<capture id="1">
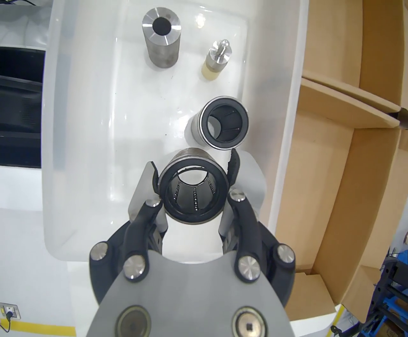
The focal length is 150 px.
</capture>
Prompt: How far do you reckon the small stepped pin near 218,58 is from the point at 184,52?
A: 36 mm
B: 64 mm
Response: B

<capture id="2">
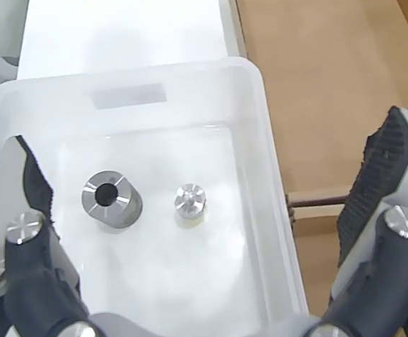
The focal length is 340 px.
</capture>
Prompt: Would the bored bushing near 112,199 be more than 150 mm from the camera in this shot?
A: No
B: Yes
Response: B

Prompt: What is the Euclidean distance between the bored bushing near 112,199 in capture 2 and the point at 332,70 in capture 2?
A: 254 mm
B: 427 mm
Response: A

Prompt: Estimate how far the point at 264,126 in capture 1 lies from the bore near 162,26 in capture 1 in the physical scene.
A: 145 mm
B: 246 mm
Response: A

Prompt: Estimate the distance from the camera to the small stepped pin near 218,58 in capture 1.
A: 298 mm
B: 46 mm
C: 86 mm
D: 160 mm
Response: D

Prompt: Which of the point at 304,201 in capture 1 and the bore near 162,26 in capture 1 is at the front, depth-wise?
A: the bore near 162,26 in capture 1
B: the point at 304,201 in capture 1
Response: A

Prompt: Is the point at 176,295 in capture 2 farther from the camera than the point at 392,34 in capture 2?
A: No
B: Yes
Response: A

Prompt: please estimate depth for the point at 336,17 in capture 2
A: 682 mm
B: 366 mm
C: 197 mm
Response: B

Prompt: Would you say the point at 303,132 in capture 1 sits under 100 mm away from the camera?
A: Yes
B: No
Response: B

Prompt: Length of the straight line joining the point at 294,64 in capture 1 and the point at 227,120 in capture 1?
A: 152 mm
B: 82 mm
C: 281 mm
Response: B

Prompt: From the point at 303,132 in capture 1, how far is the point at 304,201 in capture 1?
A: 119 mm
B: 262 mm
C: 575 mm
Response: A

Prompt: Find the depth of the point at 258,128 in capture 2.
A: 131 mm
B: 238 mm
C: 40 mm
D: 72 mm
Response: B

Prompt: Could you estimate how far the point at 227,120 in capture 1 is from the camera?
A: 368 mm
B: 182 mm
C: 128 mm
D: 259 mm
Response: B

